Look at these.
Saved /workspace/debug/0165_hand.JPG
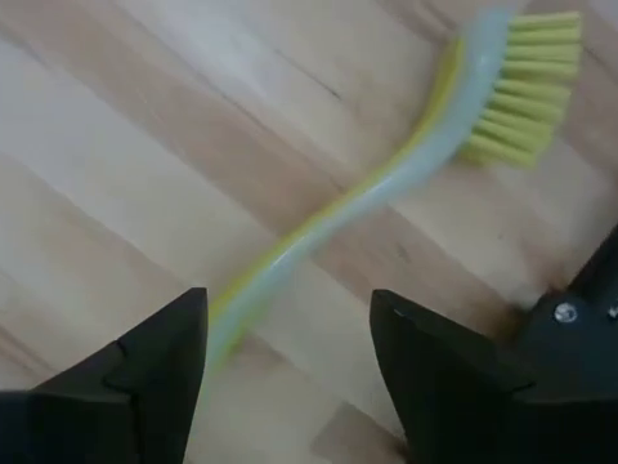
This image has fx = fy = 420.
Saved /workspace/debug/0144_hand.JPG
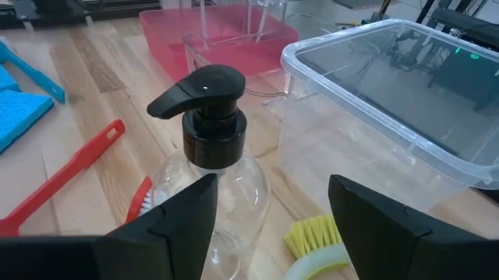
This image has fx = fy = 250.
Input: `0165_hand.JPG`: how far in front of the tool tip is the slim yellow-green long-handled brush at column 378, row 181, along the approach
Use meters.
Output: Roughly 0.086 meters.
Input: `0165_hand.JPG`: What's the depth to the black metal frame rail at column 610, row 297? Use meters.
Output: That's 0.198 meters.
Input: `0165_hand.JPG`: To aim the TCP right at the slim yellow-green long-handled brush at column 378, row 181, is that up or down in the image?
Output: Go up to aim at the slim yellow-green long-handled brush at column 378, row 181.
